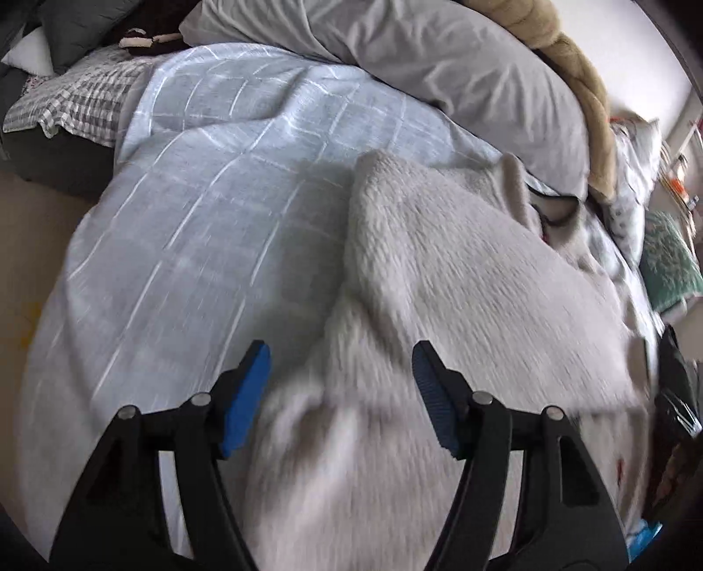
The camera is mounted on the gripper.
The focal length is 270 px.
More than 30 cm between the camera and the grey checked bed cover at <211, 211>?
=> no
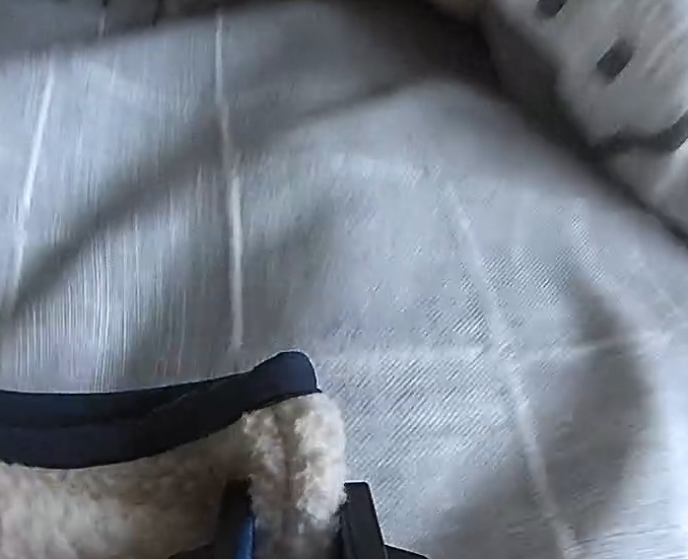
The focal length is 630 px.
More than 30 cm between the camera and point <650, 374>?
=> no
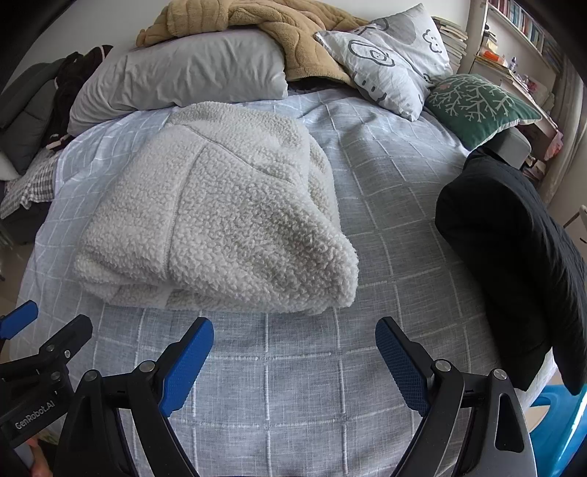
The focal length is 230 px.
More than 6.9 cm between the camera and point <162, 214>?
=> yes
